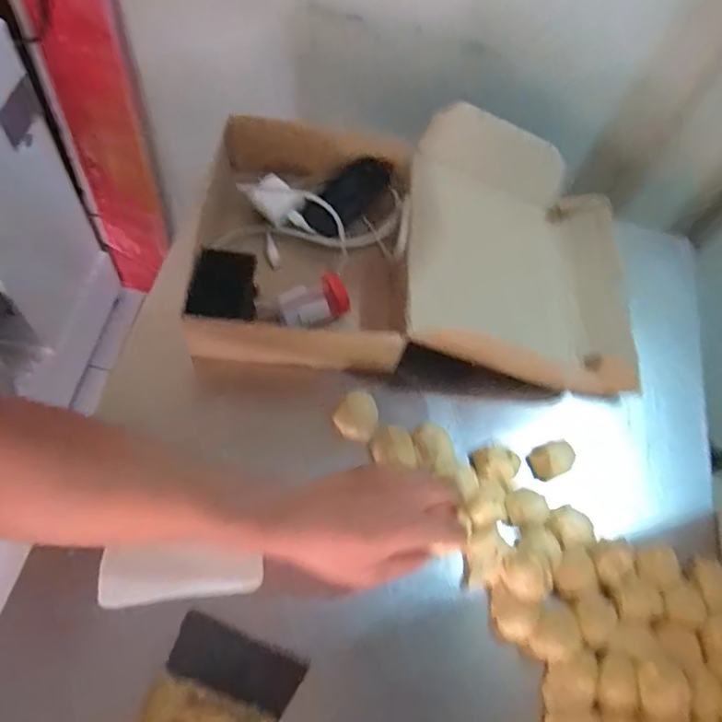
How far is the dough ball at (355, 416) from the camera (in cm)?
54.8
